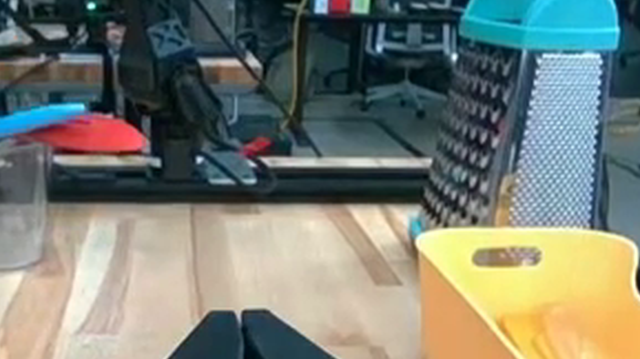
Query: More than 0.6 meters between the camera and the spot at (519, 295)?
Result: no
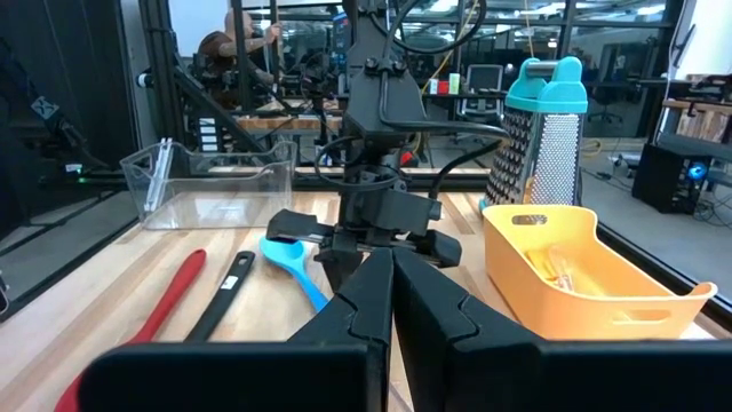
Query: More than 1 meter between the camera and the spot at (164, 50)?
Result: no
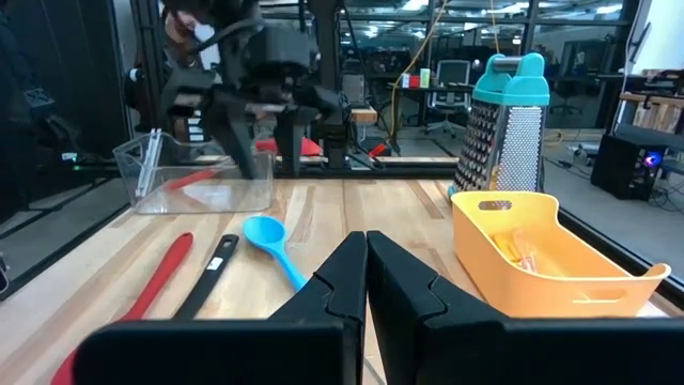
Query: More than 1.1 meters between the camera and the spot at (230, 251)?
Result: no
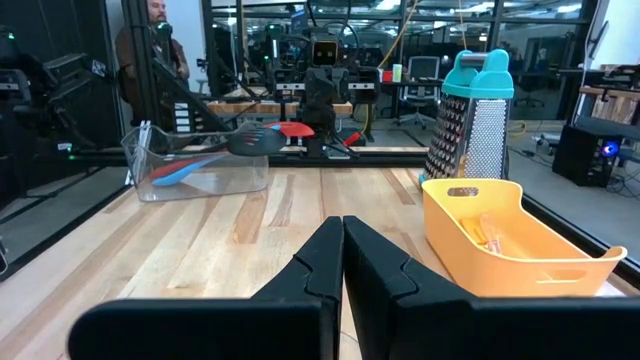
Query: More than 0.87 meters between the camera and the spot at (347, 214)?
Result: no
